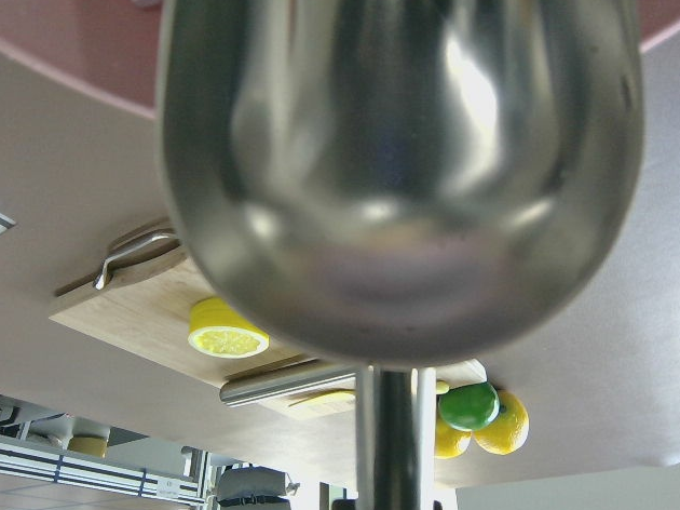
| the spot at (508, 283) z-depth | 11.3 cm |
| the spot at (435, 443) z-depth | 56.9 cm |
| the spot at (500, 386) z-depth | 57.3 cm |
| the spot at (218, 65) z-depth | 11.2 cm |
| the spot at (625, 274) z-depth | 37.5 cm |
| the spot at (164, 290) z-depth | 35.0 cm |
